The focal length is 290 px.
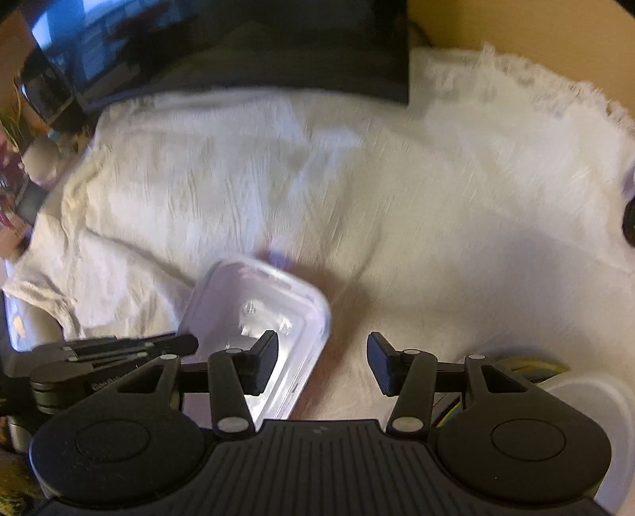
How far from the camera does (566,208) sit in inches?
9.33

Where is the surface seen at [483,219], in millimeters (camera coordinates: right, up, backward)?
(169, 48, -263)

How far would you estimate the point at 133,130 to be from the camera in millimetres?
393

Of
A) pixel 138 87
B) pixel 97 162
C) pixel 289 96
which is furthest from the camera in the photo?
pixel 97 162

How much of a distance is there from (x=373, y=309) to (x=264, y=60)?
0.279 m

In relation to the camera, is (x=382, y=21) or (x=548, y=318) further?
(x=548, y=318)

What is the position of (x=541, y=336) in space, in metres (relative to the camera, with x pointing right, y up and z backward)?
(0.214, -0.068, -0.216)

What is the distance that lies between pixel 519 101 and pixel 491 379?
31.1 cm

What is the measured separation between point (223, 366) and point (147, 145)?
419mm

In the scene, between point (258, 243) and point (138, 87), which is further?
point (138, 87)

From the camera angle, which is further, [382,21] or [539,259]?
[539,259]

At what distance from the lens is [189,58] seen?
279 mm

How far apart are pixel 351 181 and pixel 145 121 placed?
14.95 inches

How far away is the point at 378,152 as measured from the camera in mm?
264

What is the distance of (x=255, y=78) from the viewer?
280mm

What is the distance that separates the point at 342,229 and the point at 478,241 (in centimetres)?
13.6

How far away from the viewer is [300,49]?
0.742ft

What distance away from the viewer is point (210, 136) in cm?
31.9

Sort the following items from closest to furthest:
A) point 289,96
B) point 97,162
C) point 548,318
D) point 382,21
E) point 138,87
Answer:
point 382,21 < point 548,318 < point 289,96 < point 138,87 < point 97,162

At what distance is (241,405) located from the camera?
0.063 metres

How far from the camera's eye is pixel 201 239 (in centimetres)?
30.3

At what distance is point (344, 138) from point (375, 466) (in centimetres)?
27.3

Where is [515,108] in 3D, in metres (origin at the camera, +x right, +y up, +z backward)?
(0.215, 0.172, -0.233)
